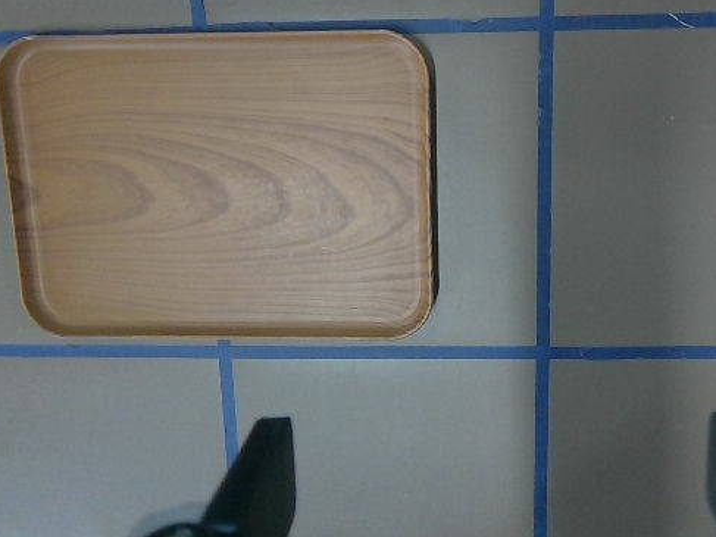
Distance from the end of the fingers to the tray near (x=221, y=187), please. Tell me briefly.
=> The distance from the fingertips to the tray near (x=221, y=187) is 388 mm.
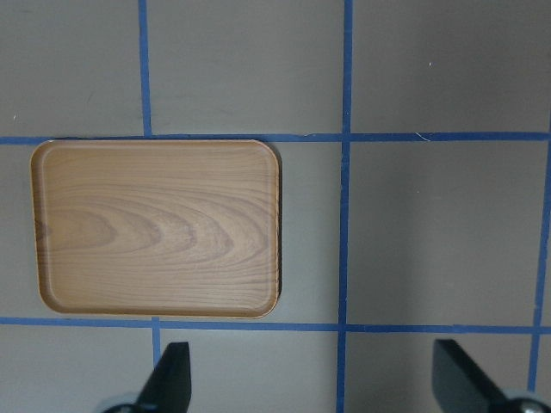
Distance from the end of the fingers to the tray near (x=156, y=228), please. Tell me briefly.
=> The distance from the fingertips to the tray near (x=156, y=228) is 388 mm.
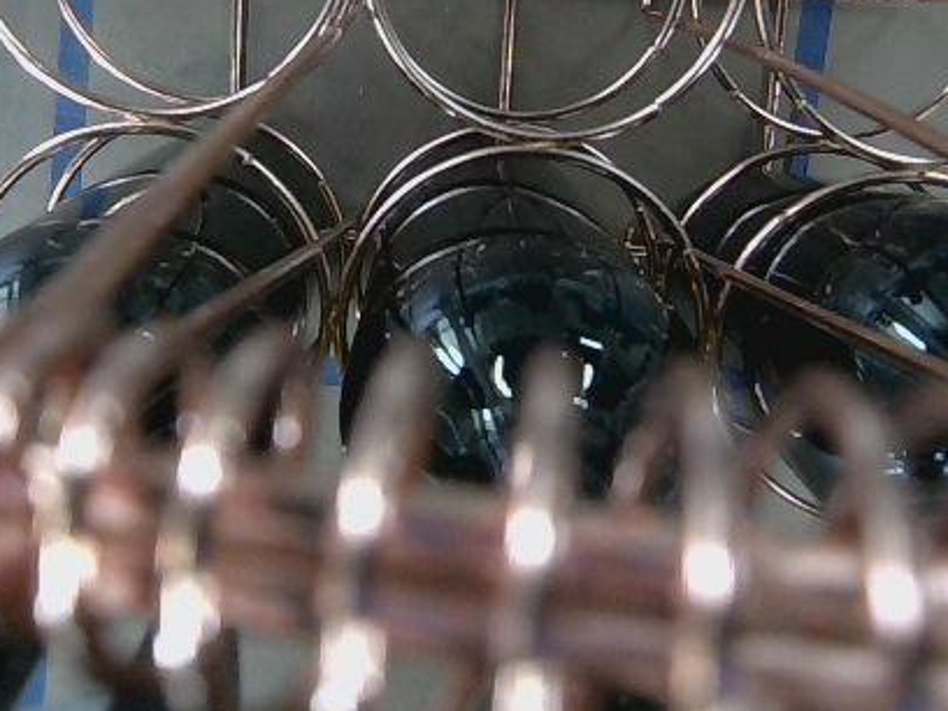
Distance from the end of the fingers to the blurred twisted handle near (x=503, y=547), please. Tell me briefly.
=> The distance from the fingertips to the blurred twisted handle near (x=503, y=547) is 65 mm.
